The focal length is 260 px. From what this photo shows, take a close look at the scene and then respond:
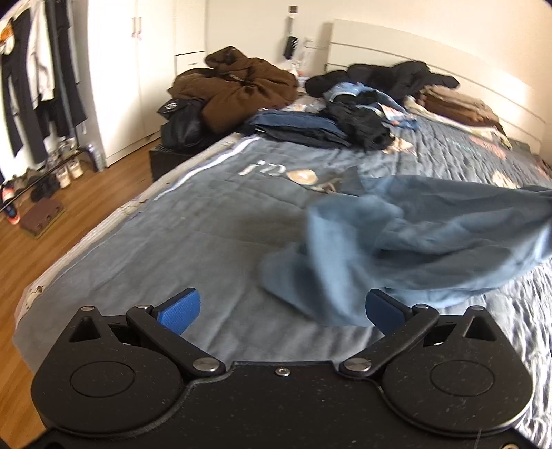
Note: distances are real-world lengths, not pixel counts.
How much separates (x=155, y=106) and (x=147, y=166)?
54.3cm

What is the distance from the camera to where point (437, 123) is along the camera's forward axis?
1060 millimetres

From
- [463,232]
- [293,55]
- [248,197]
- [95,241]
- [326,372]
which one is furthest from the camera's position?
[293,55]

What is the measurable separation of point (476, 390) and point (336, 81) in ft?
4.728

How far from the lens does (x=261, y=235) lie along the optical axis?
0.367 m

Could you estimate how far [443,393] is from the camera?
42 mm

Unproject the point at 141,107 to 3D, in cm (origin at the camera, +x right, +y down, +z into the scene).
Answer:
(-100.5, -85.9, 149.4)

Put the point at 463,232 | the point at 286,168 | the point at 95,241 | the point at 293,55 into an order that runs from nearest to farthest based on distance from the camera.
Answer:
the point at 463,232 → the point at 95,241 → the point at 286,168 → the point at 293,55

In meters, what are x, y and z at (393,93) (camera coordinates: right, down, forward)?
(0.555, -0.672, 1.084)

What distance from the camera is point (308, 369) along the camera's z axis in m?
0.059

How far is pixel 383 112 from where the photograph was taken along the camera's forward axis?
2.912 ft

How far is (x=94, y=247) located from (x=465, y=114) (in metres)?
1.577

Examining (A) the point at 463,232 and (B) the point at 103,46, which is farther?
(B) the point at 103,46

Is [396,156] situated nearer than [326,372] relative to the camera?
No

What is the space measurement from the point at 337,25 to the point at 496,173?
1.394 meters

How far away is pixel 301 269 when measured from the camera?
29.9 cm

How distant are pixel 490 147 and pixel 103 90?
87.30 inches

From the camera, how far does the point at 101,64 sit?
1.028 metres

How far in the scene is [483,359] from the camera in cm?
4.9

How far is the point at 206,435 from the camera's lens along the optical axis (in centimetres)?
3.7

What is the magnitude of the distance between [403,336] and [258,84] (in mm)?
1050

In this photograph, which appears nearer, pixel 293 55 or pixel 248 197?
pixel 248 197

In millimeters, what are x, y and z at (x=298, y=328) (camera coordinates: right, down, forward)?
(17, 107, 259)
